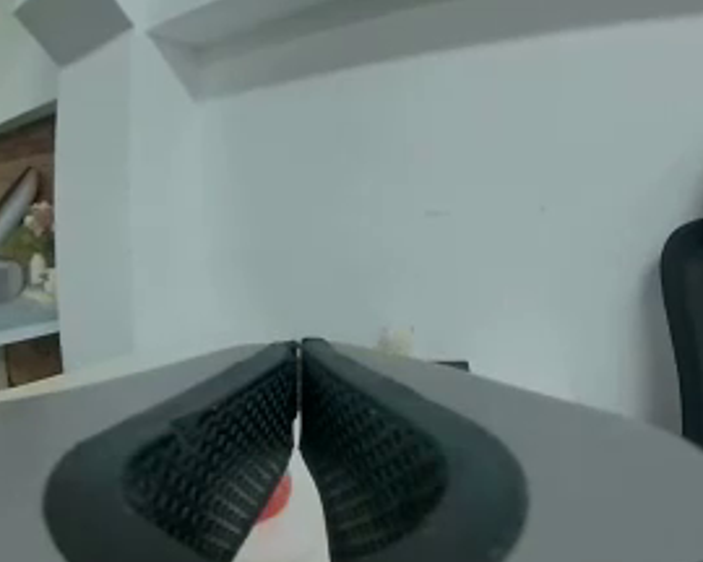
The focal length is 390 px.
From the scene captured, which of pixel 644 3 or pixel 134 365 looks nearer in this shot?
pixel 644 3

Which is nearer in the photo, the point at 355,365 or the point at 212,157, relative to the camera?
the point at 355,365

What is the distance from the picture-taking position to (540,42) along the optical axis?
577mm

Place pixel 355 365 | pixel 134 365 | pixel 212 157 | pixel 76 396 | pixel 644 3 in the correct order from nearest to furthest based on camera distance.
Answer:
pixel 76 396 < pixel 355 365 < pixel 644 3 < pixel 134 365 < pixel 212 157

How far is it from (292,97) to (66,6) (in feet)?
2.222

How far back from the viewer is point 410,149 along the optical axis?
71.5 centimetres

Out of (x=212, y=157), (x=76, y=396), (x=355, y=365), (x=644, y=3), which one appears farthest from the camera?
(x=212, y=157)

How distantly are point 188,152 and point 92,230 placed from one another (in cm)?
33.1

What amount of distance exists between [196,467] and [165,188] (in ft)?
3.079

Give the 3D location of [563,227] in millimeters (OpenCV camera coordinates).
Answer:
(361, -73, 645)

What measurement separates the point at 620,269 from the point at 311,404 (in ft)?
2.259

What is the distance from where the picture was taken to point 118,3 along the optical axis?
0.655m

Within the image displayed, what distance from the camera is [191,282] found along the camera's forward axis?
991 mm

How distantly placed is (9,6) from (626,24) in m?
2.557

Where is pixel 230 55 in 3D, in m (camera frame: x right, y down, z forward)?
(-0.298, -0.548, 0.831)

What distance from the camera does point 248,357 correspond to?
106 mm

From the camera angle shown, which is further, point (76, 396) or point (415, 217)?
point (415, 217)

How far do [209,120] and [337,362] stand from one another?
96.1cm

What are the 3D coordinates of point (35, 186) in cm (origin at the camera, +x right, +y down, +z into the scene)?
(-136.3, -32.3, 135.6)

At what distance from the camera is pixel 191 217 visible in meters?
0.960

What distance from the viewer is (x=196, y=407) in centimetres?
7.6

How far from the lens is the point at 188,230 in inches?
37.80

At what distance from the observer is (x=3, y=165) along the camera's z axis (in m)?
1.624
